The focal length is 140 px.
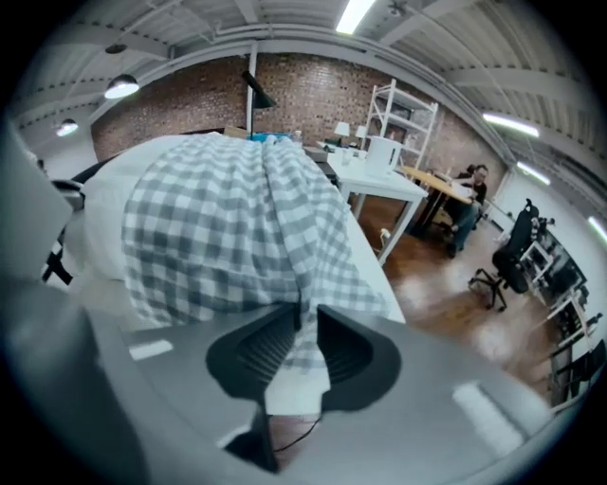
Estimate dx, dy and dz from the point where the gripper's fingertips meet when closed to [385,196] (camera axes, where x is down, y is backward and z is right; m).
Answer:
(-0.285, -0.640, 0.474)

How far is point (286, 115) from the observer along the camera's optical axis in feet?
6.939

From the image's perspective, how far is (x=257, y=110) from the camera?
2.023m

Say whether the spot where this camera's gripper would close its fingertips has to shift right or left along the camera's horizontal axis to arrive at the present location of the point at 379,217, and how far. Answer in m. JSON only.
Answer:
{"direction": "right", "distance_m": 1.116}

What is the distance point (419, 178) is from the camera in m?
1.215

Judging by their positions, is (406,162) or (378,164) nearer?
(378,164)

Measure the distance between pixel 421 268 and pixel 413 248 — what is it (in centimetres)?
30.2

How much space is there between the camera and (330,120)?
2192mm

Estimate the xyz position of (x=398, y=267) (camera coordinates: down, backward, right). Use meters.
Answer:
(0.305, -1.250, 0.930)

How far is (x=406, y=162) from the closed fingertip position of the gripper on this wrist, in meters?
3.831

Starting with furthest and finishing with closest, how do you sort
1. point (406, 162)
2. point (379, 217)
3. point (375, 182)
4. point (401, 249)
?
point (406, 162) > point (379, 217) > point (401, 249) > point (375, 182)

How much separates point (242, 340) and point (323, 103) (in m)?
3.131

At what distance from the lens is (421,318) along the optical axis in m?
0.871

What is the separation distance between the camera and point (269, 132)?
2.300 meters

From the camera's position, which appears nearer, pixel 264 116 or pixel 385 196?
pixel 385 196

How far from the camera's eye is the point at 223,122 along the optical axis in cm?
209.4

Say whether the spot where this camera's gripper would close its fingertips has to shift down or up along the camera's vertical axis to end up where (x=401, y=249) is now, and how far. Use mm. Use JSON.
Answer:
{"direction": "down", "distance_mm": 94}

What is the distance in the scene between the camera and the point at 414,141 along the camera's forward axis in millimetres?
1896

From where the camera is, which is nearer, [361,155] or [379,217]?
[361,155]

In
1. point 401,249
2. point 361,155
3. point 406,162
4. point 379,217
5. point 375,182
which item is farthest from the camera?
point 406,162

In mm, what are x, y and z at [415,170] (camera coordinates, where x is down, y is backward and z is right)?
(-944, -1614, 1573)

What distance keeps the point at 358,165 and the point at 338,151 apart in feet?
0.603

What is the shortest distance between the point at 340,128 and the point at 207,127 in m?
2.561

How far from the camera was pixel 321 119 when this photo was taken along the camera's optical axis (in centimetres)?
218.5

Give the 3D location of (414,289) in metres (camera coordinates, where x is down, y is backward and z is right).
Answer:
(0.481, -1.073, 1.006)

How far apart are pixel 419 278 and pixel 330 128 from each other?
276.5 cm

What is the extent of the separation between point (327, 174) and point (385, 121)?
204.6 cm
